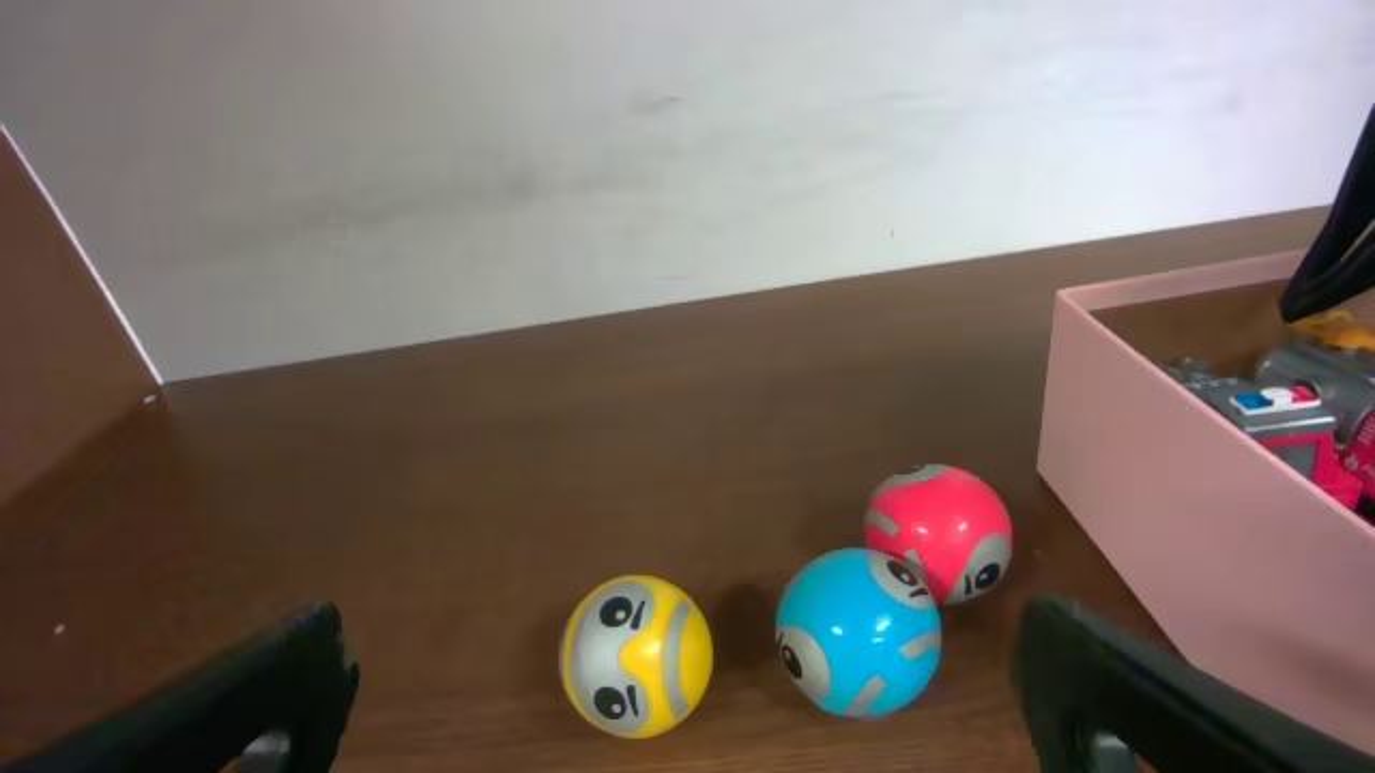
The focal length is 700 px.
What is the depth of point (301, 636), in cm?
8.4
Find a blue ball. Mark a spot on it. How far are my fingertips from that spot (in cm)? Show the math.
Where the fingertips would meet: pixel (683, 635), depth ≈ 9.5 cm
Blue ball: pixel (856, 636), depth ≈ 23.3 cm
Ahead = object depth − fingertip depth = 23.3 − 9.5 = 13.8 cm
Right of the fingertips ≈ 5.6 cm
Down from the fingertips ≈ 4.9 cm
Straight-line distance = √(ahead² + right² + down²) = √(13.8² + 5.6² + 4.9²) = 15.7 cm
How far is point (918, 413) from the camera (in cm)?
42.1
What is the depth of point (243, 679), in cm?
7.3
